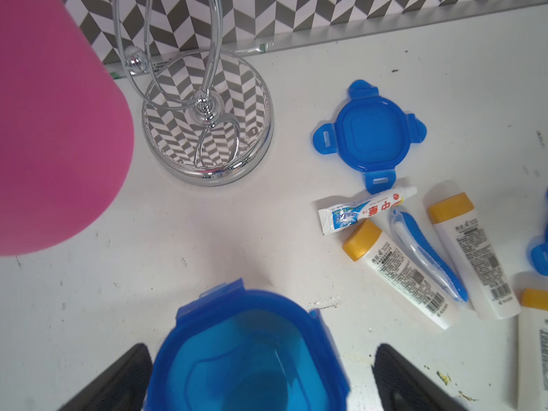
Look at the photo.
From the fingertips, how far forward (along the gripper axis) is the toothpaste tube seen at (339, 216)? 15.8 centimetres
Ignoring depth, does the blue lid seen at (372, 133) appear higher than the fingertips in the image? yes
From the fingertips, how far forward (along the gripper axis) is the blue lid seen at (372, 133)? 21.0 centimetres
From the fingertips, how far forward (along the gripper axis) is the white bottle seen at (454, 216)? 14.9 centimetres
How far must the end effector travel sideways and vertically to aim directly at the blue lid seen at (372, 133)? 13.4 centimetres right / 5.3 centimetres up
